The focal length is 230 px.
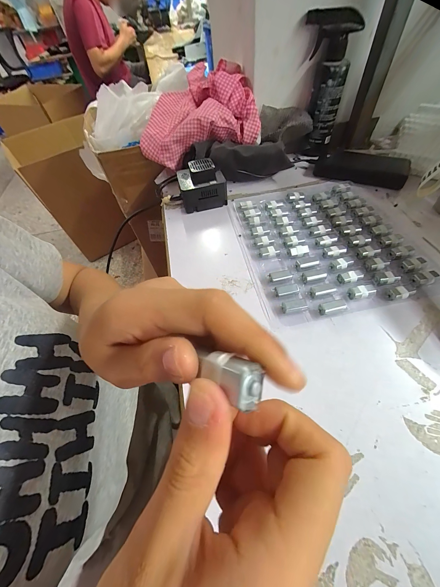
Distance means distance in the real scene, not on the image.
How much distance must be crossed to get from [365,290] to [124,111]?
0.62 meters

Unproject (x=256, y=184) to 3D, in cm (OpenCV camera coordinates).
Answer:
(7.3, -21.5, 45.6)

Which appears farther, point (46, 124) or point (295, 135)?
point (46, 124)

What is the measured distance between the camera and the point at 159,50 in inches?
54.27

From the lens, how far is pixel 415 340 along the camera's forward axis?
251 millimetres

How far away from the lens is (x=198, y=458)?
0.07m

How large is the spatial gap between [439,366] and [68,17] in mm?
2215

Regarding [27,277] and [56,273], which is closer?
[27,277]

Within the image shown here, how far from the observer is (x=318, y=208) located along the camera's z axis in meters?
0.39

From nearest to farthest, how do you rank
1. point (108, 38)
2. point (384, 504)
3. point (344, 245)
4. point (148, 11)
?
point (384, 504) < point (344, 245) < point (108, 38) < point (148, 11)

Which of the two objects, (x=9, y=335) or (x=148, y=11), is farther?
(x=148, y=11)

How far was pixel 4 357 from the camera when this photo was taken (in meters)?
0.16

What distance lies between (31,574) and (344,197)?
526 millimetres

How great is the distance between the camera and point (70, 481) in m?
0.17

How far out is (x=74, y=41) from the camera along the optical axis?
133.6 cm

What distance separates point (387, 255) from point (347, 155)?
0.27 metres

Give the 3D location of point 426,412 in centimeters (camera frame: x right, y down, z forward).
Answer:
(19.0, 11.0, 21.1)

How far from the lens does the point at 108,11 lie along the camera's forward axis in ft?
4.57

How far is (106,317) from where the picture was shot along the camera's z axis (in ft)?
0.32

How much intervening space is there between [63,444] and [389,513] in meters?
0.25

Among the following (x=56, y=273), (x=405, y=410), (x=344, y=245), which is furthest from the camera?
(x=344, y=245)

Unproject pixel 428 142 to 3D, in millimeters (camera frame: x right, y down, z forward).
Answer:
(395, -287, 434)

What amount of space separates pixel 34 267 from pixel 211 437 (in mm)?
264
